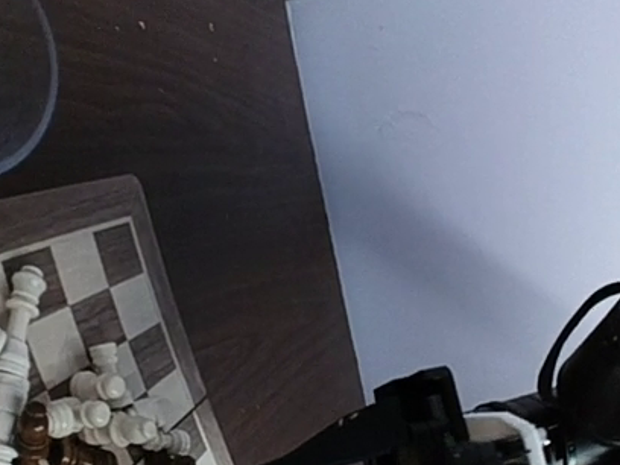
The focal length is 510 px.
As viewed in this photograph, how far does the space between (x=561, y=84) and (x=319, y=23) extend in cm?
35.1

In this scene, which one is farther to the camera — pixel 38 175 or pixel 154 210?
pixel 154 210

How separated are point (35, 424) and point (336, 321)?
48.0 centimetres

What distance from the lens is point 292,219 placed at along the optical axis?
561 mm

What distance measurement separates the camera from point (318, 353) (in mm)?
553

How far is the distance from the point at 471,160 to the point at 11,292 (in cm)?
58.1

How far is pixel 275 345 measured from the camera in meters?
0.47

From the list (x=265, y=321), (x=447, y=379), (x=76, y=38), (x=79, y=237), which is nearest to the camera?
(x=447, y=379)

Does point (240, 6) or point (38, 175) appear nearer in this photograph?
point (38, 175)

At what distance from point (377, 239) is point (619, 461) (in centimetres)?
49.0

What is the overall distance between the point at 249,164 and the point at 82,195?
25.2 cm

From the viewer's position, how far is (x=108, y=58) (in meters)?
0.32

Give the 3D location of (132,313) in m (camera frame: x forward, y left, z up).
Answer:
(0.267, 0.097, -0.043)

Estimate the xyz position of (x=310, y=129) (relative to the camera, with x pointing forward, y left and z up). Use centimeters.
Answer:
(72.5, 0.0, 14.7)

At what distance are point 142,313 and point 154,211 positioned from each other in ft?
0.29

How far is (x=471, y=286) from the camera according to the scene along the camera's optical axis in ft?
2.16

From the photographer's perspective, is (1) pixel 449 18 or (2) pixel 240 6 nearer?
(2) pixel 240 6

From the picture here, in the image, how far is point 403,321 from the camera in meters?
0.69

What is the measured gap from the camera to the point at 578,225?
0.60 metres

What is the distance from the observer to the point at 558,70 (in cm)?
60.2

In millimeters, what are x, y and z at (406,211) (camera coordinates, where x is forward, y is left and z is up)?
(684, -130, 28)

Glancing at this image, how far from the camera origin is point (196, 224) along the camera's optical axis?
0.39m

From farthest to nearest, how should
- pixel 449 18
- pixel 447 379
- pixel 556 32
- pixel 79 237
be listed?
pixel 449 18, pixel 556 32, pixel 79 237, pixel 447 379
